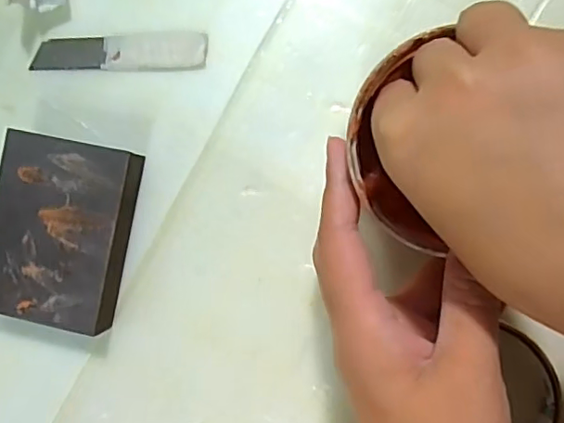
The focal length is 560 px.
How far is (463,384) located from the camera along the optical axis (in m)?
0.182

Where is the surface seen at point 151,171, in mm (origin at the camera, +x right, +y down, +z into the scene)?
(-72, -22, 306)

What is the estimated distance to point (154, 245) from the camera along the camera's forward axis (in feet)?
0.994

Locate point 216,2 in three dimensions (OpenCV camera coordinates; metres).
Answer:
(-0.036, -0.113, 0.301)

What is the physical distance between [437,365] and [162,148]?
0.186 meters

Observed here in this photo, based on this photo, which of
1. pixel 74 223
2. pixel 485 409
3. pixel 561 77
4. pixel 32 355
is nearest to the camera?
pixel 561 77

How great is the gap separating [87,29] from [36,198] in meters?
0.100

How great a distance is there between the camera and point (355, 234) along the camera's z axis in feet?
0.708

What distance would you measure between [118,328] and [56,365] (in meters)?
0.041

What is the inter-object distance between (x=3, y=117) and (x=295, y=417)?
0.766ft

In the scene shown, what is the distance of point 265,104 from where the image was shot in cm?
29.7

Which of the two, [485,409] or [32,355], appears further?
[32,355]

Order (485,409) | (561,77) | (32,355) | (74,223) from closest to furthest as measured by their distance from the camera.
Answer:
(561,77) < (485,409) < (74,223) < (32,355)

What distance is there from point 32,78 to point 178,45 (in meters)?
0.089

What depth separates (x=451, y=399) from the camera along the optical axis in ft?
0.591

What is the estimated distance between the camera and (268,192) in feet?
0.981

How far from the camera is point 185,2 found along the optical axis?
0.300m

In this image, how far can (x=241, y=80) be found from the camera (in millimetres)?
299

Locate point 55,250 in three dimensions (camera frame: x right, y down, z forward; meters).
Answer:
(-0.116, 0.020, 0.281)

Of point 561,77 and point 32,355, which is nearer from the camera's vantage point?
point 561,77

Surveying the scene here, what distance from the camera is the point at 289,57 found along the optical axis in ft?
0.977

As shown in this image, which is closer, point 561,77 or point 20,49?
point 561,77

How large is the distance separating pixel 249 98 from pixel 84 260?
120mm
